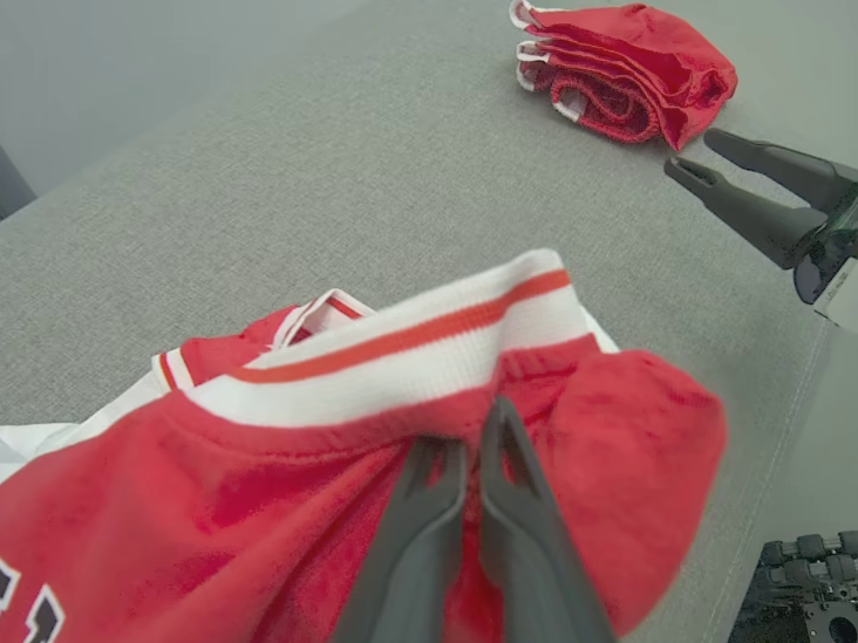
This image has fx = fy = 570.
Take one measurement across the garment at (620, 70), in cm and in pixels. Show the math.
Real size ≈ 17.2 cm
Opposite edges: (518, 54), (734, 89)
Size in pixels = √((734 − 518)² + (89 − 54)²) = 219 px
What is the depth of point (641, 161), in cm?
42.5
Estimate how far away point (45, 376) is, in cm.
27.7
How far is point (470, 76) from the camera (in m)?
0.474
